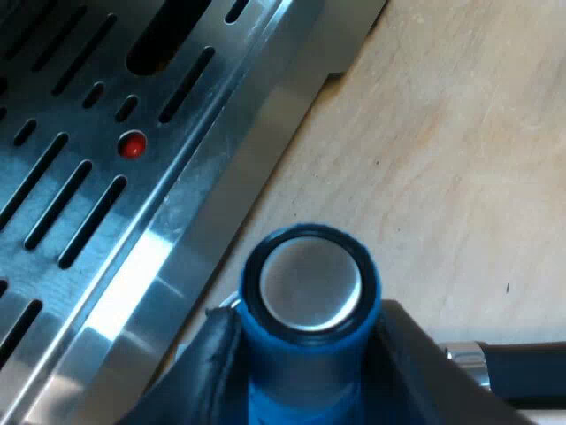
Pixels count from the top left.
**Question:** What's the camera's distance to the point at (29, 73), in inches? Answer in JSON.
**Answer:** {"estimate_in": 8.4}

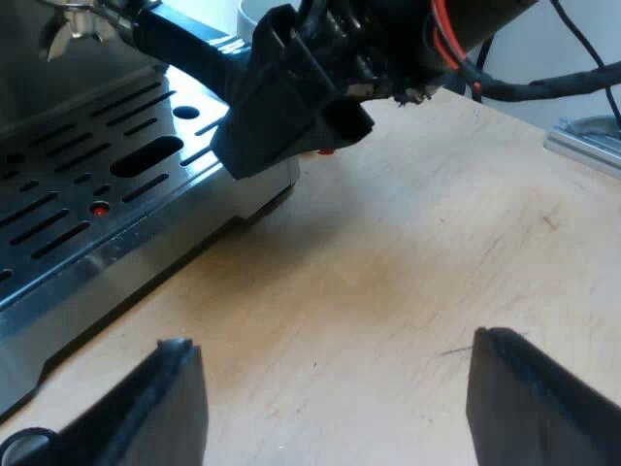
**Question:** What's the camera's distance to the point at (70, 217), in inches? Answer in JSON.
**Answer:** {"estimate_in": 12.7}

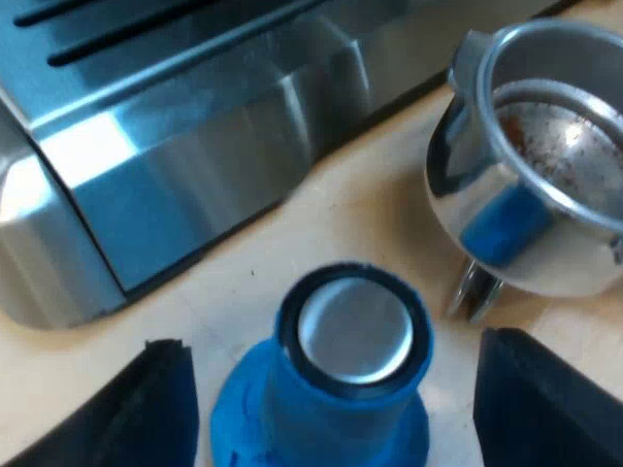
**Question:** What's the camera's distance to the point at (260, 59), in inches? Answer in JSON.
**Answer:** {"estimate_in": 5.9}

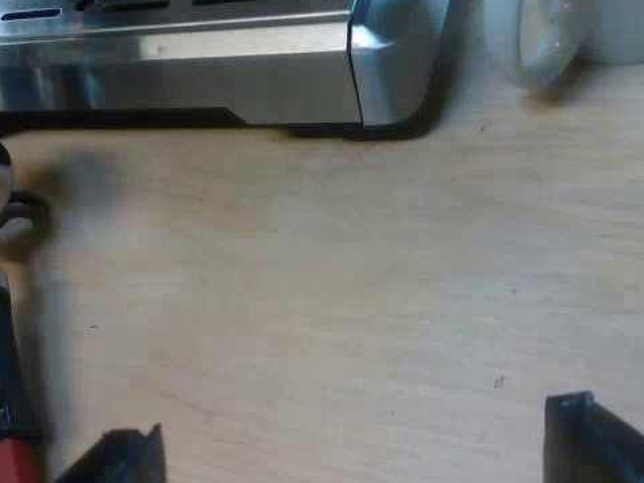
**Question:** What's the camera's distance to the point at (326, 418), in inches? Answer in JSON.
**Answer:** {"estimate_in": 12.1}

